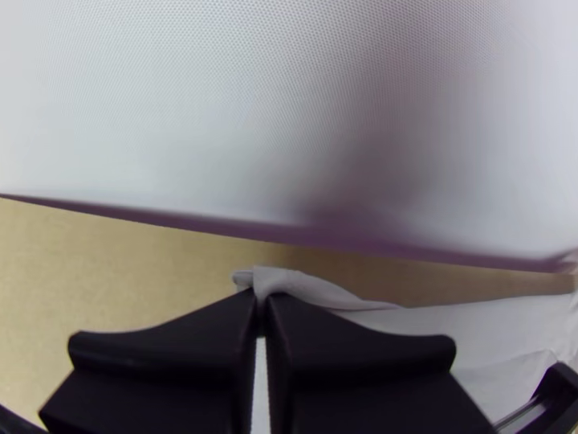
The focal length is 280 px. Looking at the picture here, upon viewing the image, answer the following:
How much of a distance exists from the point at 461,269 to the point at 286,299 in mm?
219

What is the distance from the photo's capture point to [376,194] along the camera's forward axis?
16.6 cm

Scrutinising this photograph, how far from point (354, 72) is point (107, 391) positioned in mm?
120

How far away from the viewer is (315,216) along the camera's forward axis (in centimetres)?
19.0

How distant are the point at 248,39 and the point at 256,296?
0.094 meters

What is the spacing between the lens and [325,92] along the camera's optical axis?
0.344 ft

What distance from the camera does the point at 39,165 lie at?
0.406 ft

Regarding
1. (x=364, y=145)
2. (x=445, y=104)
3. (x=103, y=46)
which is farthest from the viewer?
(x=364, y=145)

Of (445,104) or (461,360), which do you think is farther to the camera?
(461,360)

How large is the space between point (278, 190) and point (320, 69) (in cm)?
7.9

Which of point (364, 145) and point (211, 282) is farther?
point (211, 282)

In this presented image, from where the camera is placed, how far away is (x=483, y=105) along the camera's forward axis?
0.102 m

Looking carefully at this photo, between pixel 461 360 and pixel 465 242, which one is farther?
pixel 465 242

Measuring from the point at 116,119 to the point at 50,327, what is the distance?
0.460ft

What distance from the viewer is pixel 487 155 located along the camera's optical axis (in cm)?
12.8

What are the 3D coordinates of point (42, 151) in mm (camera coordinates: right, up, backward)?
(-147, 41, -115)

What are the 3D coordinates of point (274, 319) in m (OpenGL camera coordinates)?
(-0.003, -0.027, -0.069)

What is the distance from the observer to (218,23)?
7.8cm

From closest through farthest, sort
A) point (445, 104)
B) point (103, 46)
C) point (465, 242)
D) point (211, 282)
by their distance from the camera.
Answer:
point (103, 46) → point (445, 104) → point (211, 282) → point (465, 242)

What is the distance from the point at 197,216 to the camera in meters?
0.185

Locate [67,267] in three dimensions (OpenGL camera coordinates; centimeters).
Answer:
(-14.7, -3.4, -14.0)

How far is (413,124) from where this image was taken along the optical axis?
0.116 m

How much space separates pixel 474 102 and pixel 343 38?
0.071 meters
